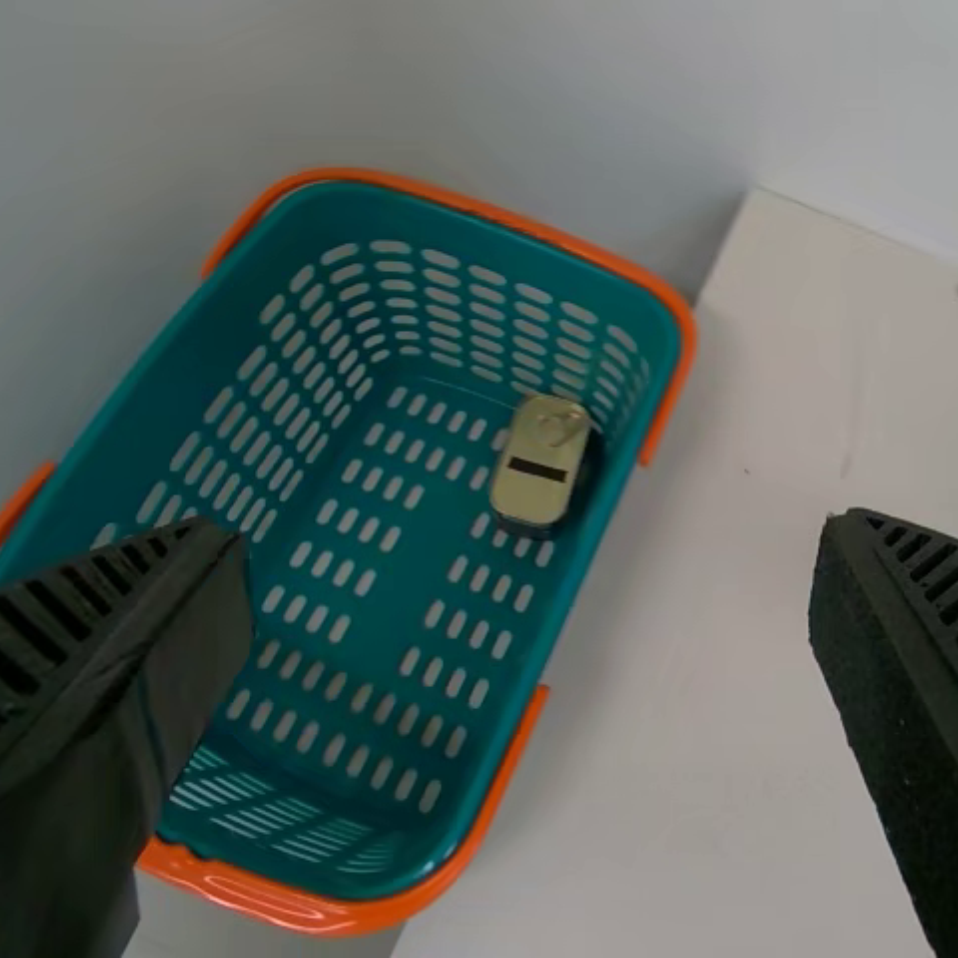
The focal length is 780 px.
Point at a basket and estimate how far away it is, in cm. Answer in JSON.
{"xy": [236, 338], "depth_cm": 44.0}
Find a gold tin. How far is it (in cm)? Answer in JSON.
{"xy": [541, 464], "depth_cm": 56.2}
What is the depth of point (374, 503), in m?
0.559
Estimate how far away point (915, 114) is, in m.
0.475
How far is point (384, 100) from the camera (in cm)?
64.3
